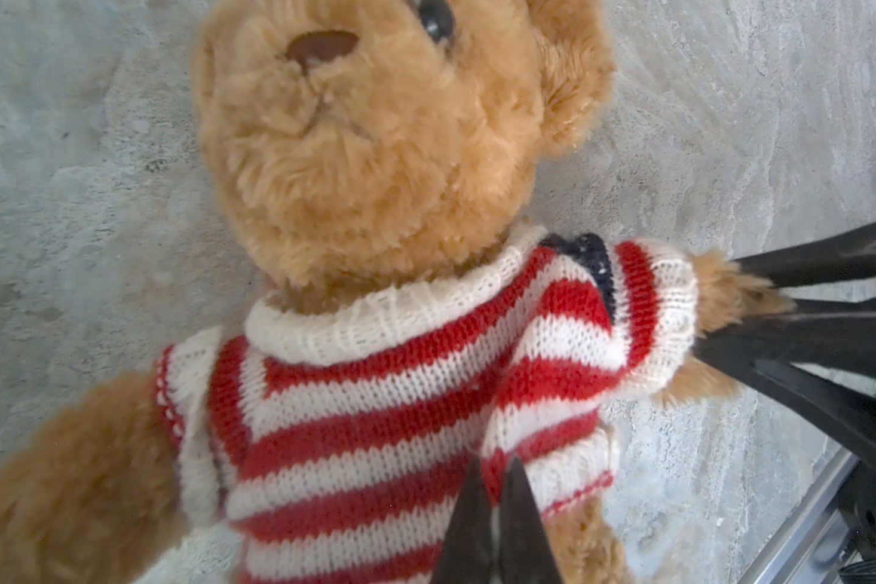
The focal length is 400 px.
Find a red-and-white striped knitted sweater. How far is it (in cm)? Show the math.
Position in the image: (331, 418)
Edge pixels: (180, 487), (692, 341)
Span in the image = √((692 - 180)² + (487 - 341)²) = 532 px
Physical span ≈ 13.8 cm
Distance from the camera = focal length × physical span / span in the image = 400 × 13.8 / 532 = 10.4 cm
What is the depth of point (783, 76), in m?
0.29
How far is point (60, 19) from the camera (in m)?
0.15
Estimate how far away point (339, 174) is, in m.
0.09
